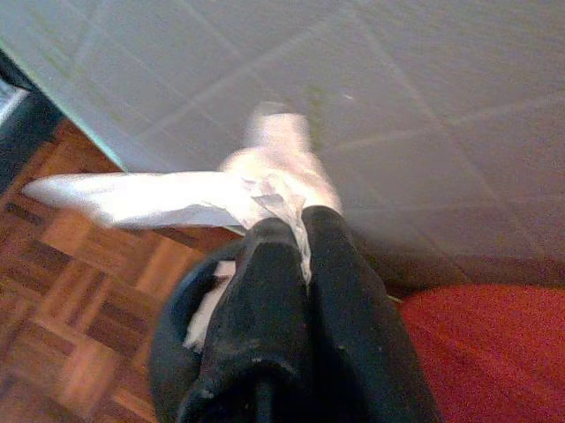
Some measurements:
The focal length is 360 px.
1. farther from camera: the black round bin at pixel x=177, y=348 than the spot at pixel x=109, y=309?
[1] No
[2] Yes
1
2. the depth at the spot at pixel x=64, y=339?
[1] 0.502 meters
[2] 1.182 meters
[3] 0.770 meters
3
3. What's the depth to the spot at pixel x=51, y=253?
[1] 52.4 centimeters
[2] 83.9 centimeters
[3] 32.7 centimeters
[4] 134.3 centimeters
2
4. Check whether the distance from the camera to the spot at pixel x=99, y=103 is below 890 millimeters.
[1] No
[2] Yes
2
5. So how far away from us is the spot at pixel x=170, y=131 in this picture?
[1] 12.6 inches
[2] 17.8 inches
2
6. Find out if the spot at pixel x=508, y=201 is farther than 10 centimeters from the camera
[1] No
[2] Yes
2
